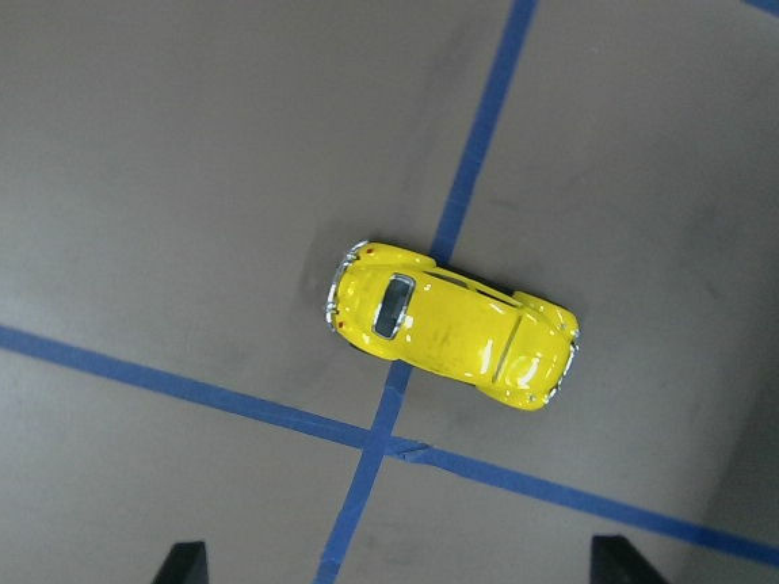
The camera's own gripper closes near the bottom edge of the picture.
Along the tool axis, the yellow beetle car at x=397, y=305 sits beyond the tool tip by 9.4 cm.
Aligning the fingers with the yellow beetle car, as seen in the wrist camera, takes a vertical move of 5.8 cm up.
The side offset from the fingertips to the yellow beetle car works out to 0.7 cm to the right.
